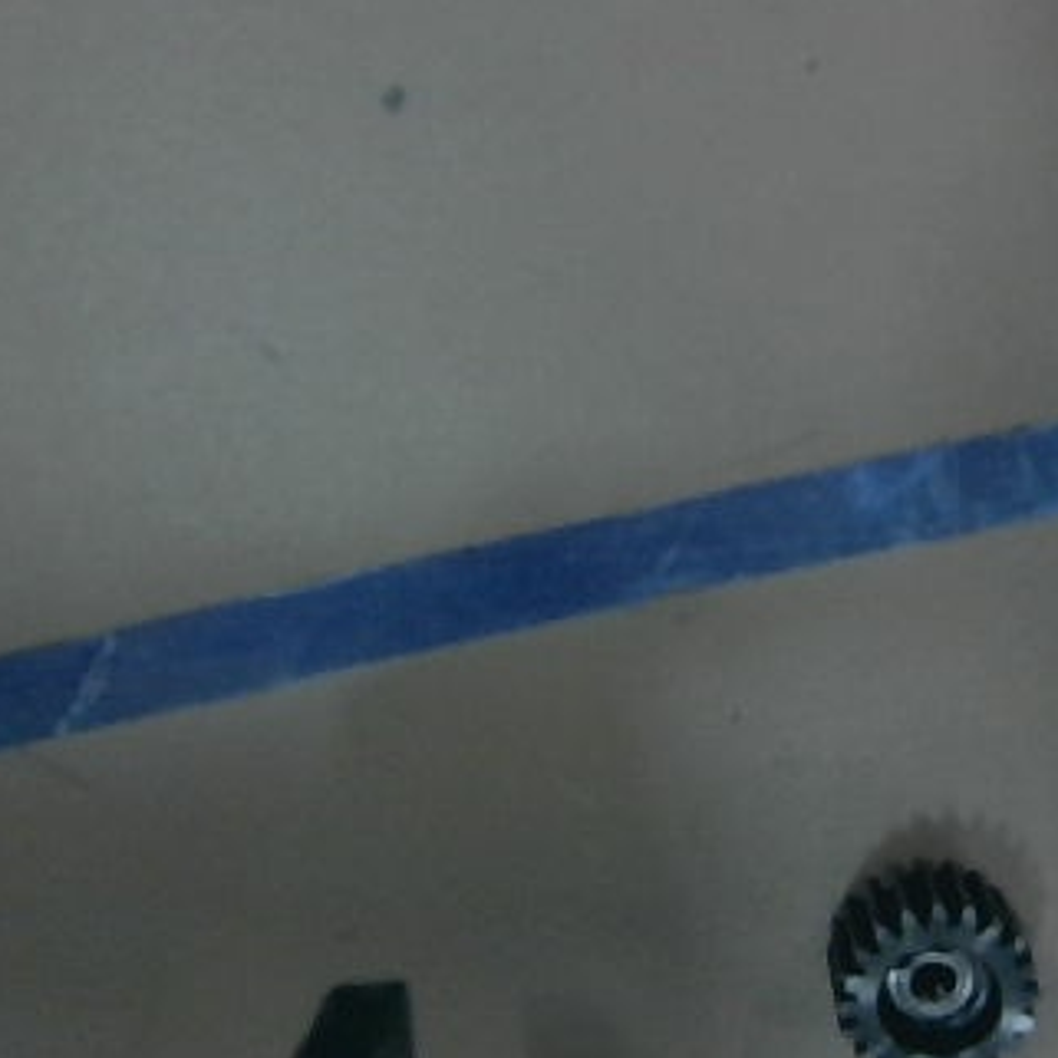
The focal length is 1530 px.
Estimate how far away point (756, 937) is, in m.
0.170
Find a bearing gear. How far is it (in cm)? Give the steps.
Pixel: (931, 954)
Endpoints: (836, 1000), (1031, 951)
Apparent span = √((1031 − 836)² + (1000 − 951)²) = 201 px
Real span ≈ 2.2 cm
Depth = focal length × real span ÷ apparent span = 1530 × 2.2 ÷ 201 = 16.7 cm
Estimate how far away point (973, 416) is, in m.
0.158
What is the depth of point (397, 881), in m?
0.167
